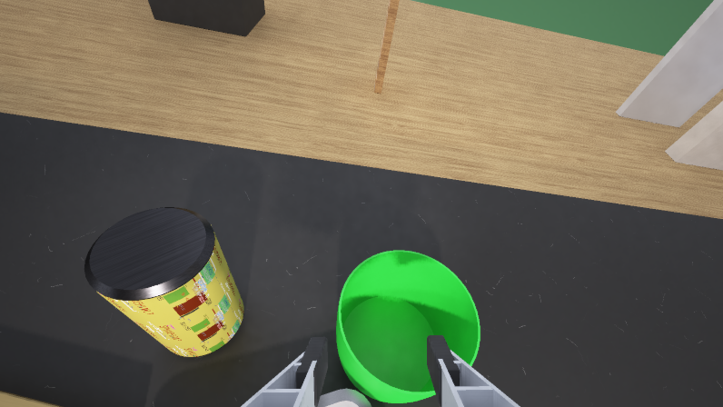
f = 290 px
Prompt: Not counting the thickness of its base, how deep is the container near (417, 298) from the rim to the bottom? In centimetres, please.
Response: approx. 7.7 cm

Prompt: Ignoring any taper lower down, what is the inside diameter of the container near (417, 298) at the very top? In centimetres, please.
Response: approx. 10.4 cm

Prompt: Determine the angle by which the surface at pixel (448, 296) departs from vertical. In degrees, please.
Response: approx. 2°

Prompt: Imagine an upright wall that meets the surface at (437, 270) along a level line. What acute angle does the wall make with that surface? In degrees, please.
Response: approx. 1°

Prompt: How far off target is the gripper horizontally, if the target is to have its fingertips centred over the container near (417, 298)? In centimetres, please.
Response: approx. 5.5 cm

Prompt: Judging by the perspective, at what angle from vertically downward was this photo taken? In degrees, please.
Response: approx. 43°

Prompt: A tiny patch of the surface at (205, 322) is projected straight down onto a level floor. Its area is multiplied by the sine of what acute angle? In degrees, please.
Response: approx. 0°

